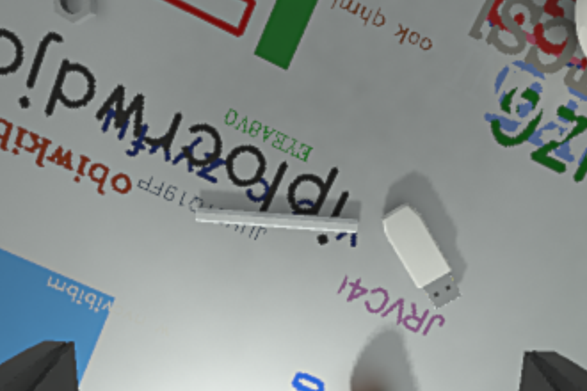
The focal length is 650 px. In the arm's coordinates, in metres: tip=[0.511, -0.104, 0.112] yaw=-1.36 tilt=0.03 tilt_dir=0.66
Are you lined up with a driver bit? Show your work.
Driver bit: at (276, 219)
Going straight down, the gripper lands at: (306, 249)
Gap right in the image ~ -0.012 m
Gap up in the image ~ 0.013 m
Image right, in the arm's axes = (cos(yaw), sin(yaw)) = (cos(-1.36), sin(-1.36)) = (0.209, -0.978)
Image up, in the arm's axes = (-sin(yaw), cos(yaw)) = (0.978, 0.209)
Move = gap right * image right + gap up * image up = -0.012 * (0.209, -0.978) + 0.013 * (0.978, 0.209) = (0.010, 0.014) m
Target = tip + move = (0.511, -0.104) + (0.010, 0.014) = (0.521, -0.090) m
Length of the move = sqrt(0.010**2 + 0.014**2) = 0.017 m
Lined up (within 0.02 m)? 0.017 < 0.02, so yes
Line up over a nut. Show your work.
Nut: at (63, 2)
Going straight down, the gripper lands at: (306, 249)
Gap right in the image ~ -0.090 m
Gap up in the image ~ 0.090 m
Image right, in the arm's axes = (cos(yaw), sin(yaw)) = (cos(-1.36), sin(-1.36)) = (0.209, -0.978)
Image up, in the arm's axes = (-sin(yaw), cos(yaw)) = (0.978, 0.209)
Move = gap right * image right + gap up * image up = -0.090 * (0.209, -0.978) + 0.090 * (0.978, 0.209) = (0.069, 0.107) m
Target = tip + move = (0.511, -0.104) + (0.069, 0.107) = (0.580, 0.003) m
Length of the move = sqrt(0.069**2 + 0.107**2) = 0.127 m
Lined up before the move (within 0.02 m)? 0.127 >= 0.02, so no
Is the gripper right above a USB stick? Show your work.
USB stick: at (420, 255)
Going straight down, the gripper lands at: (306, 249)
Gap right in the image ~ 0.045 m
Gap up in the image ~ 0.001 m
Image right, in the arm's axes = (cos(yaw), sin(yaw)) = (cos(-1.36), sin(-1.36)) = (0.209, -0.978)
Image up, in the arm's axes = (-sin(yaw), cos(yaw)) = (0.978, 0.209)
Move = gap right * image right + gap up * image up = 0.045 * (0.209, -0.978) + 0.001 * (0.978, 0.209) = (0.010, -0.044) m
Target = tip + move = (0.511, -0.104) + (0.010, -0.044) = (0.521, -0.148) m
Length of the move = sqrt(0.010**2 + (-0.044)**2) = 0.045 m
Lined up (within 0.02 m)? 0.045 >= 0.02, so no
